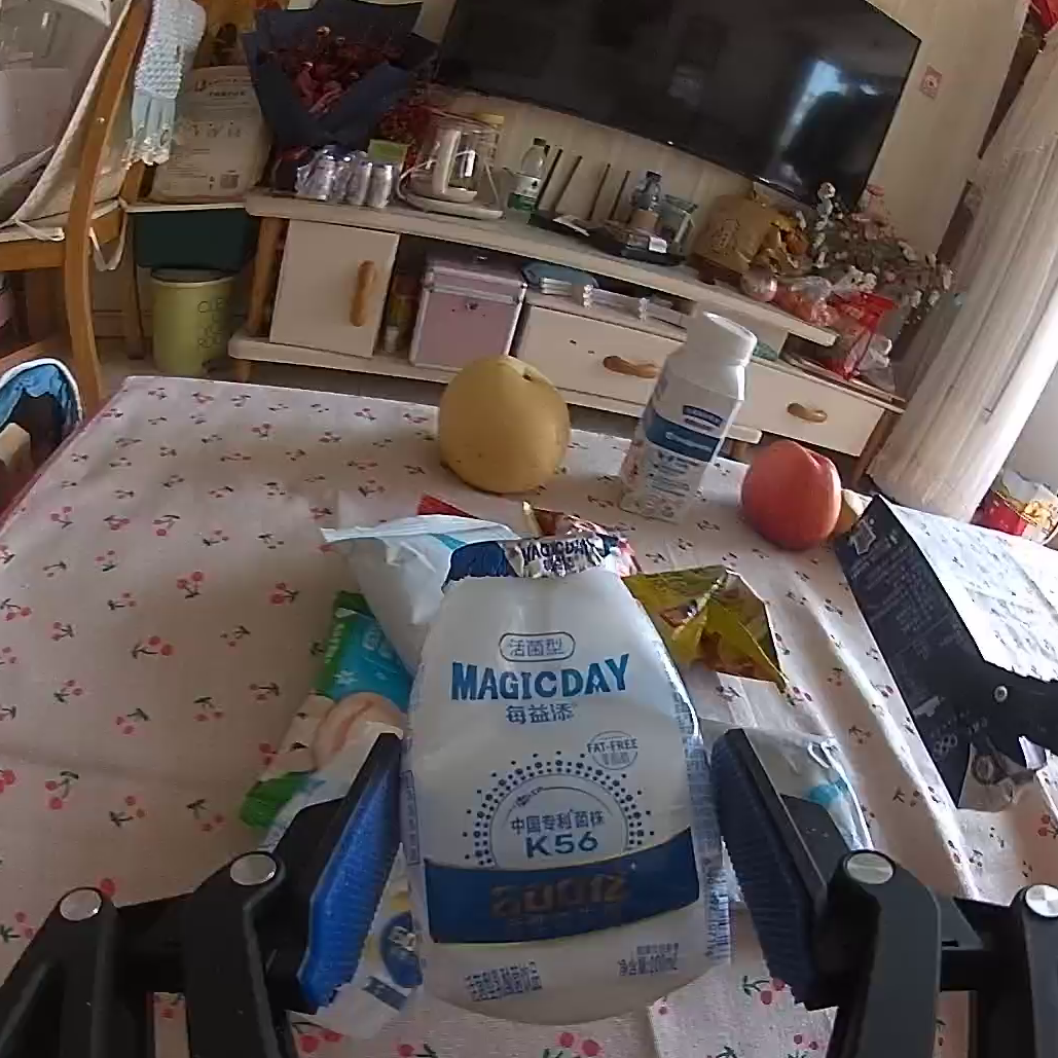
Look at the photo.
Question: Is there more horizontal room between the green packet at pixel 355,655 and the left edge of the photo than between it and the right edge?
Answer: no

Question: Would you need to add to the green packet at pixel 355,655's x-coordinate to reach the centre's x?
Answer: yes

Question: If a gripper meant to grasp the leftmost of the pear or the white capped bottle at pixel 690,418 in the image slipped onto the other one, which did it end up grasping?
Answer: the white capped bottle

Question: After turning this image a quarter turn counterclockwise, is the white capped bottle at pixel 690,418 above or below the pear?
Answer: above

